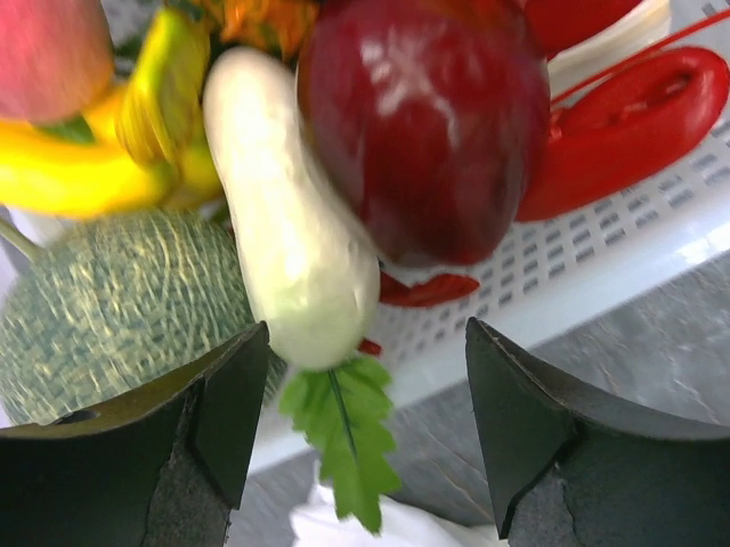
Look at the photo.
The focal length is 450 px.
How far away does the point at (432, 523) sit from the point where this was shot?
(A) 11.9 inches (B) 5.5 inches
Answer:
A
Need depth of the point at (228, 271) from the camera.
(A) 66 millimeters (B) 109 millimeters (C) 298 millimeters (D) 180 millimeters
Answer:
D
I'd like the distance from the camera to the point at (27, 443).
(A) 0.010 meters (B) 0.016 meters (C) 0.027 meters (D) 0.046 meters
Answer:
D
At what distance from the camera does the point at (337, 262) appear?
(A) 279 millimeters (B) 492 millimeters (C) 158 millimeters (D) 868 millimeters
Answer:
C
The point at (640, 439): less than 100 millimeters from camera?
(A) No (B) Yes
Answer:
B
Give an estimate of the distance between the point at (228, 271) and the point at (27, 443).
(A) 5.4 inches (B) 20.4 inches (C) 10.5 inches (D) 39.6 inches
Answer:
A
